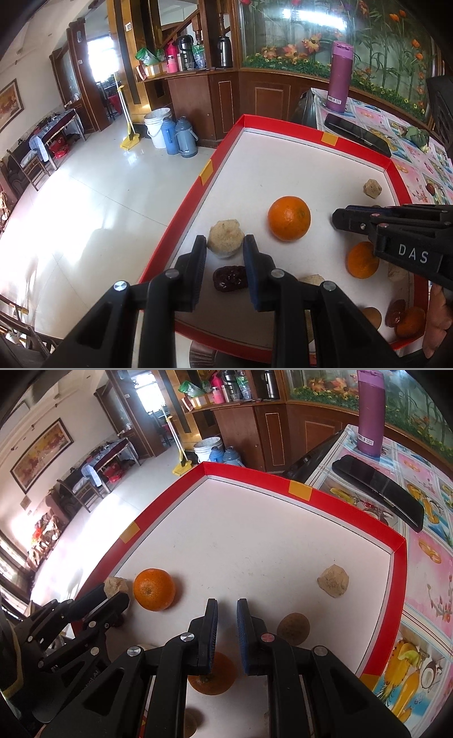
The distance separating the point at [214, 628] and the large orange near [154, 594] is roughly 5.6 centimeters.
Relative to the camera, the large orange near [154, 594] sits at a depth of 12.1 centimeters.
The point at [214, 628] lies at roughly 9.2 centimeters from the camera.
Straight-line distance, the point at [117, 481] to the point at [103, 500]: 54.6 centimeters.
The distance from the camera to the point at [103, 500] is 244.5 centimeters.
